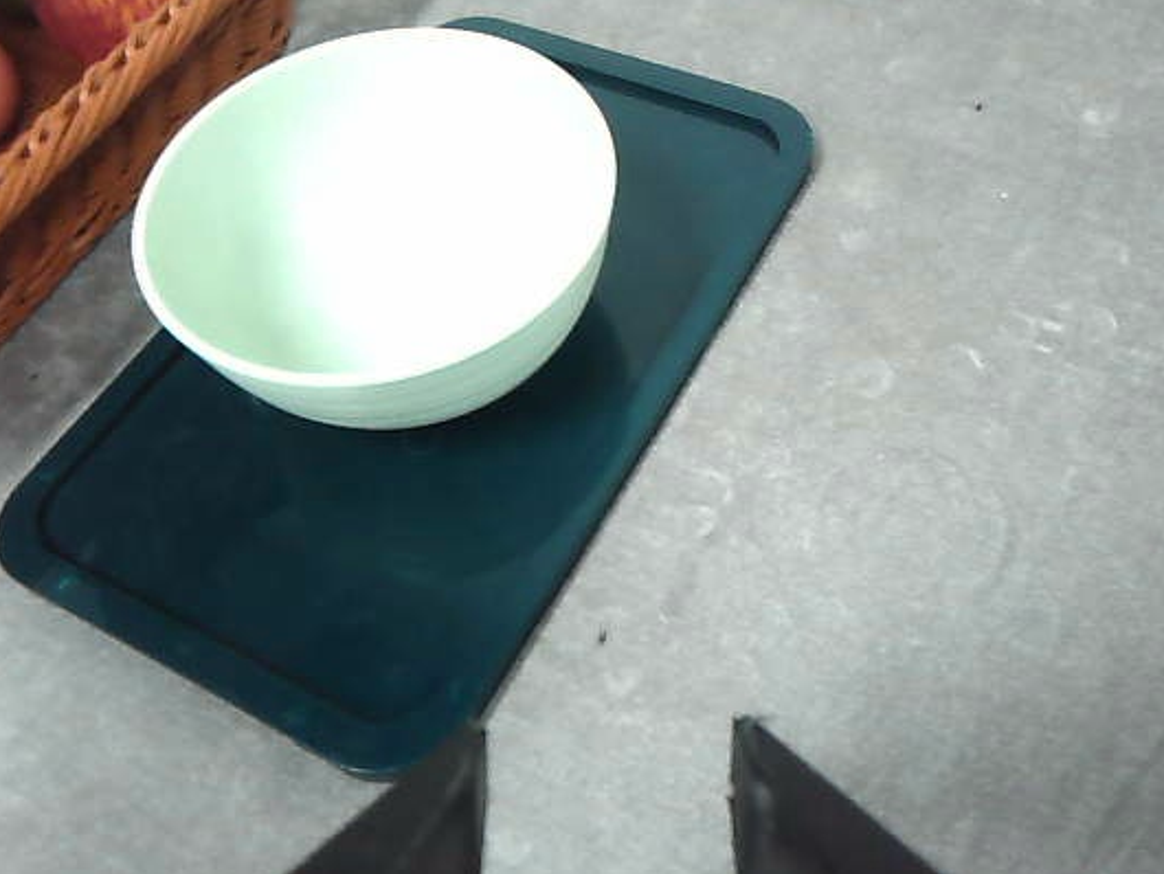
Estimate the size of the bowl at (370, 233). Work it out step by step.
Physical span ~ 13.0 cm
Opposite edges: (135, 228), (607, 228)
Span in the image = 607 - 135 = 472 px
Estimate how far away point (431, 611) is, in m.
0.277
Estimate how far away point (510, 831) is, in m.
0.251
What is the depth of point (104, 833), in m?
0.258
